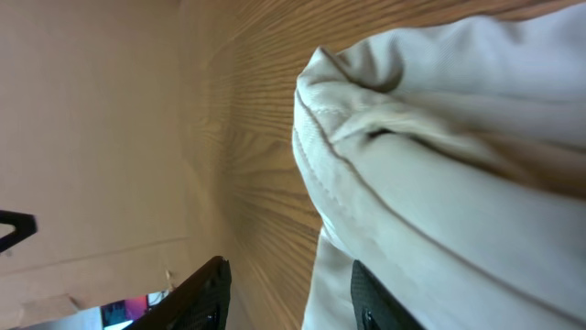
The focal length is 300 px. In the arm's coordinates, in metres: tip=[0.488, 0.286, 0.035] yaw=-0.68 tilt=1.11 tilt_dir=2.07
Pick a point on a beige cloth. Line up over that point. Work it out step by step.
Beige cloth: at (449, 195)
Where the gripper would land: (386, 250)
Gap right in the picture: about 0.029 m
Gap up in the picture: about 0.027 m
Picture right, in the arm's axes = (cos(yaw), sin(yaw)) = (cos(-0.68), sin(-0.68)) = (0.778, -0.629)
Picture up, in the arm's axes = (-sin(yaw), cos(yaw)) = (0.629, 0.778)
Move = gap right * picture right + gap up * picture up = 0.029 * (0.778, -0.629) + 0.027 * (0.629, 0.778) = (0.040, 0.003) m
Target = tip + move = (0.488, 0.286) + (0.040, 0.003) = (0.528, 0.289) m
Length of the move = sqrt(0.040^2 + 0.003^2) = 0.040 m
Lined up to begin with (within 0.02 m)? 0.040 >= 0.02, so no
